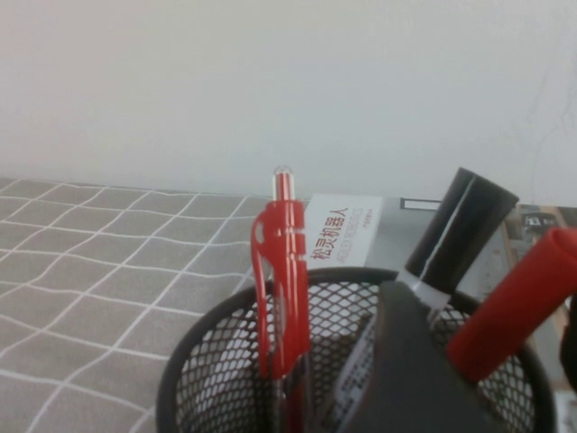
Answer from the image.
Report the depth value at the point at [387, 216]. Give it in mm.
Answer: 373
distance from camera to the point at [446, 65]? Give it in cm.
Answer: 38.5
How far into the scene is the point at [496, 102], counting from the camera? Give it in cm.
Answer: 38.6
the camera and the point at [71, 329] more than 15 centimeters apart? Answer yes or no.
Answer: yes
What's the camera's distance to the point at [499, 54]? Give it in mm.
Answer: 371
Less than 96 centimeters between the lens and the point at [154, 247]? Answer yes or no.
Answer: yes
